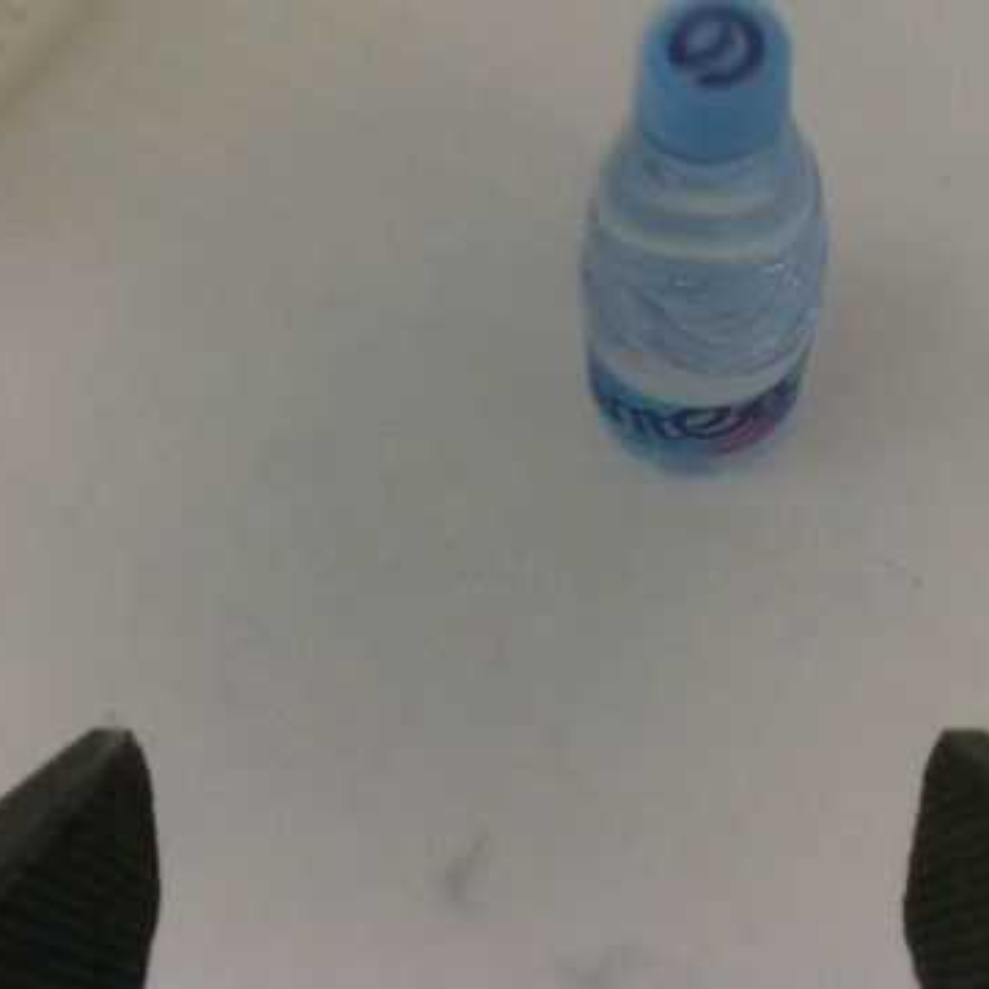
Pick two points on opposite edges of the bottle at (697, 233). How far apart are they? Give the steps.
Actual size ≈ 5.8 cm
Edges: (586, 233), (828, 233)
Size in pixels = 828 - 586 = 242 px
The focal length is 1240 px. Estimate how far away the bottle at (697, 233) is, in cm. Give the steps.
Depth = focal length * actual size / size in pixels = 1240 * 5.8 / 242 = 29.7 cm
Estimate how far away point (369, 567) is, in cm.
39.1
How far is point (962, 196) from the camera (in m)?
0.410
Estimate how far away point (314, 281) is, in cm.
42.9
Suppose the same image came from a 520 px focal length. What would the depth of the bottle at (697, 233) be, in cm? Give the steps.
Depth = focal length * actual size / size in pixels = 520 * 5.8 / 242 = 12.5 cm
